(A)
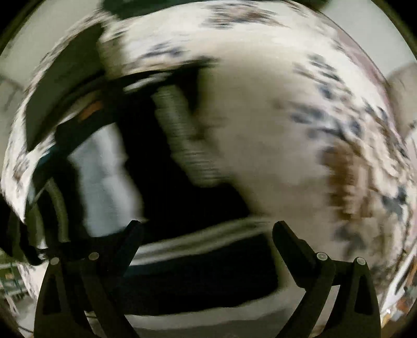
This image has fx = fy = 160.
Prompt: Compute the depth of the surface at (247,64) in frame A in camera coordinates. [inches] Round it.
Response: Approx. 9 inches

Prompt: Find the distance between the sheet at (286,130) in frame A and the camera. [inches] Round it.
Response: Approx. 8 inches

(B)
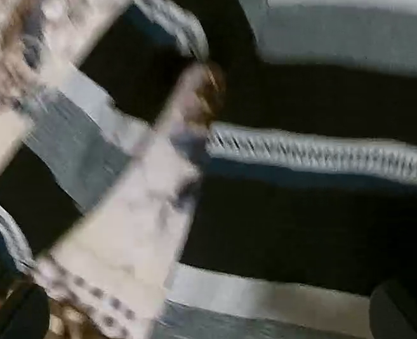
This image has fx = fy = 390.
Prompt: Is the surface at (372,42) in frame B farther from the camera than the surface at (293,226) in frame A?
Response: Yes

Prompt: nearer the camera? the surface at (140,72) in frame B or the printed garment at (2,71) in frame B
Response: The surface at (140,72) in frame B

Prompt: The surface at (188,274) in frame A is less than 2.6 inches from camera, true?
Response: No

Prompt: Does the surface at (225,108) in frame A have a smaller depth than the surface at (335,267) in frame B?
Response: Yes

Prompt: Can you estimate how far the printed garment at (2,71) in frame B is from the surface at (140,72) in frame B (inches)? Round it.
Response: Approx. 9 inches

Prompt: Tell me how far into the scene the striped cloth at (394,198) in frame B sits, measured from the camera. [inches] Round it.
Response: Approx. 10 inches

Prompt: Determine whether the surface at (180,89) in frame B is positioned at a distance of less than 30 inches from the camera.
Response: Yes

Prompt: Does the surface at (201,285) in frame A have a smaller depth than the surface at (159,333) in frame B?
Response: Yes

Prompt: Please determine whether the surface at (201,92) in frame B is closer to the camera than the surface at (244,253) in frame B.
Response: No

